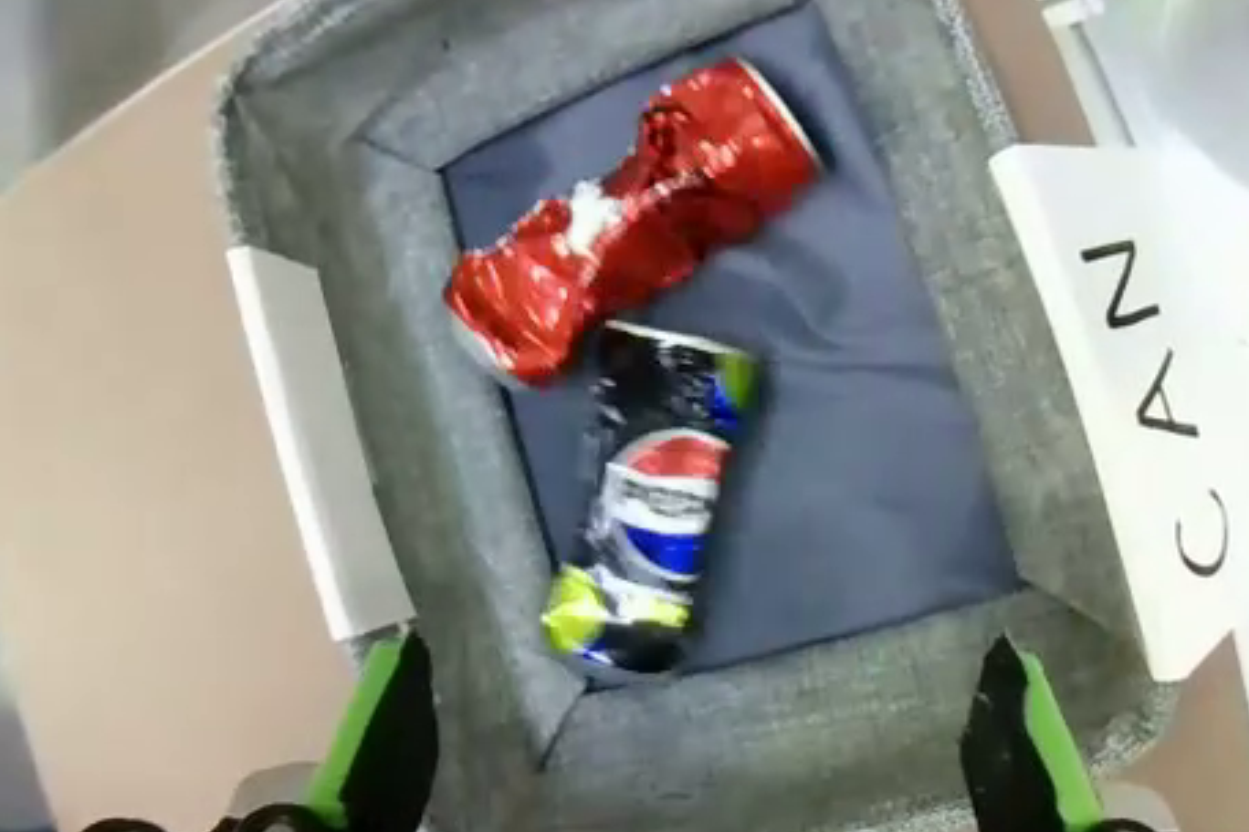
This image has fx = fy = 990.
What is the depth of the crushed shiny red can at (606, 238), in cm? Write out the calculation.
True span ≈ 12.9 cm
Edge pixels: (470, 343), (781, 105)
Apparent span = √((781 − 470)² + (343 − 105)²) = 392 px
Depth = focal length × true span / apparent span = 990 × 12.9 / 392 = 32.6 cm
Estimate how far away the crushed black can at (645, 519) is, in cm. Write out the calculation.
True span ≈ 11.3 cm
Edge pixels: (615, 674), (682, 335)
Apparent span = √((682 − 615)² + (674 − 335)²) = 346 px
Depth = focal length × true span / apparent span = 990 × 11.3 / 346 = 32.3 cm
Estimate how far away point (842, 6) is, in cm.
31.3
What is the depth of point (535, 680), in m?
0.358
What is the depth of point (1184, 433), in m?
0.224
